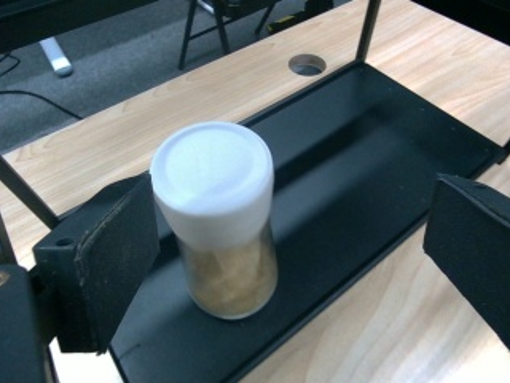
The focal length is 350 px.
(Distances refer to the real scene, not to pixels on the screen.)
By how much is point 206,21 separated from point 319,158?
199.1 cm

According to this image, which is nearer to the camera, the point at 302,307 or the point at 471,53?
the point at 302,307

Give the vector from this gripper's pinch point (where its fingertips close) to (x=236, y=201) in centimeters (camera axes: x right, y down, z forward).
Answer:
(-2.3, 0.4, 7.7)

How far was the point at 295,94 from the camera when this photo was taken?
0.418m

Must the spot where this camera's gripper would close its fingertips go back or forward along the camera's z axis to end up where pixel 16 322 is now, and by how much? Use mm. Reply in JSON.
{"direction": "back", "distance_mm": 57}

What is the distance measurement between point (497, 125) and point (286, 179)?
0.868 feet

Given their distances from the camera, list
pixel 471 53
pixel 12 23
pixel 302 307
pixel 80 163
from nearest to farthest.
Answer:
pixel 12 23, pixel 302 307, pixel 80 163, pixel 471 53

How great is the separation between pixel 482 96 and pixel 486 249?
1.438ft

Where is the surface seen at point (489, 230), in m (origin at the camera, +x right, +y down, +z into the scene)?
(0.053, 0.009, 0.076)

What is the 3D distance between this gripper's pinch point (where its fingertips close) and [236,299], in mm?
161

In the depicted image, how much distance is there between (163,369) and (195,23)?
2141 millimetres

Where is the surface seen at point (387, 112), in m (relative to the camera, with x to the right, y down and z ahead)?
(0.154, -0.091, 0.394)

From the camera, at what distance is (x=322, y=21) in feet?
1.777

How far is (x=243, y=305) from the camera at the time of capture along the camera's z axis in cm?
25.7

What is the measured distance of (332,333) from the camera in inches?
10.14

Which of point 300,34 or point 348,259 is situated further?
point 300,34

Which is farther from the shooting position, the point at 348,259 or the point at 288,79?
the point at 288,79

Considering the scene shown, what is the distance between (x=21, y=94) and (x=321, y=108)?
193.5 cm

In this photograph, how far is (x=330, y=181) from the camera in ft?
1.103

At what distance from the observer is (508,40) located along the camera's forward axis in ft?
1.687

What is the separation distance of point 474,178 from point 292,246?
0.200 metres

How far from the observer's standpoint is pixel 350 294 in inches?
10.78

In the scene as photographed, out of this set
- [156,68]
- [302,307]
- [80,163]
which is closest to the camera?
[302,307]

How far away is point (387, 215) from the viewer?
310 millimetres

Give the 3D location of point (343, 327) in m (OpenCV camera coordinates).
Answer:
(0.067, 0.103, 0.259)

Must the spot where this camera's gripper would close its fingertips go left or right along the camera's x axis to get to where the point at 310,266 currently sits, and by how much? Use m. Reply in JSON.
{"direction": "right", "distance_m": 0.033}

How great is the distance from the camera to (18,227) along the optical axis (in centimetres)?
32.4
